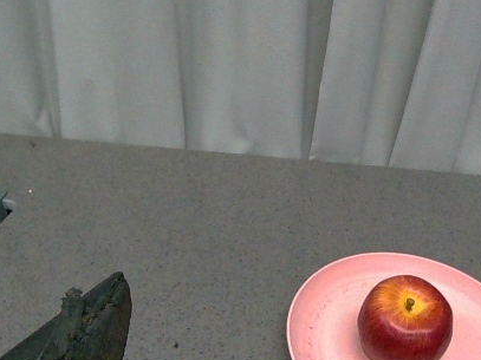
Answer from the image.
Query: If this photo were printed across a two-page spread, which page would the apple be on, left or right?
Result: right
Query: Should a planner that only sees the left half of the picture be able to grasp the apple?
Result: no
